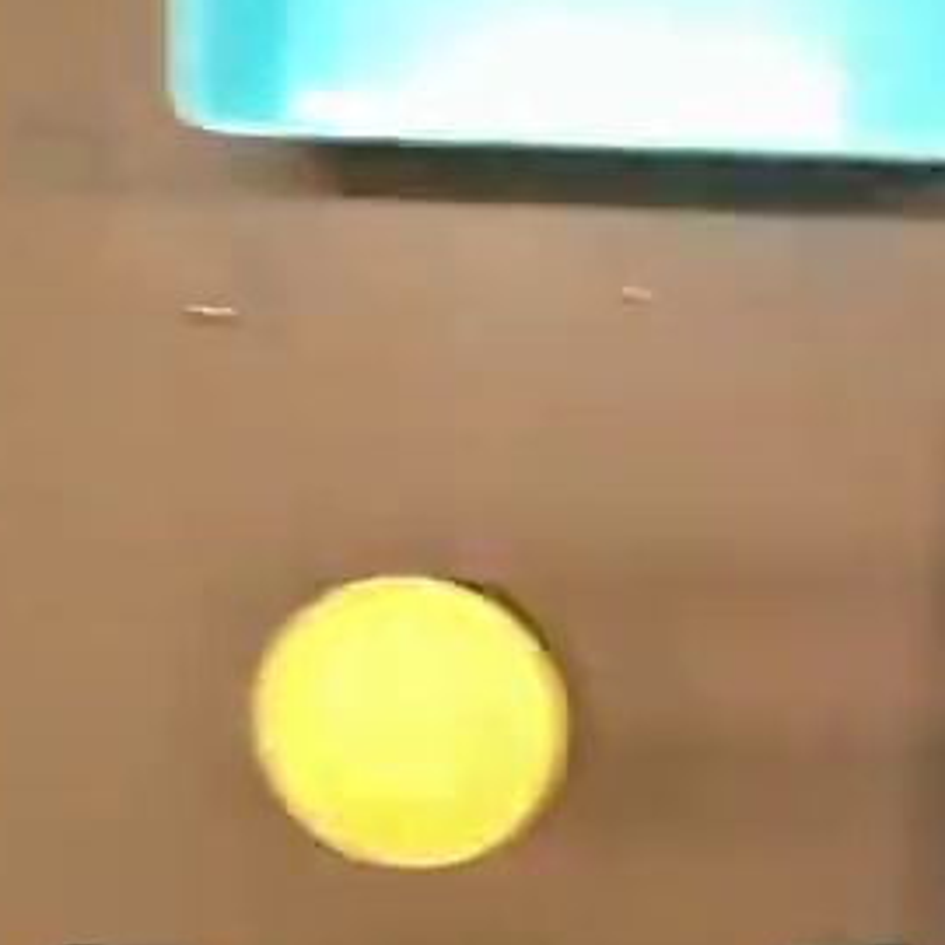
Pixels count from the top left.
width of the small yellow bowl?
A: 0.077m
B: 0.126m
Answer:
B: 0.126m
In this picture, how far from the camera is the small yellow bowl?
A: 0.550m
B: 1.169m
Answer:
A: 0.550m
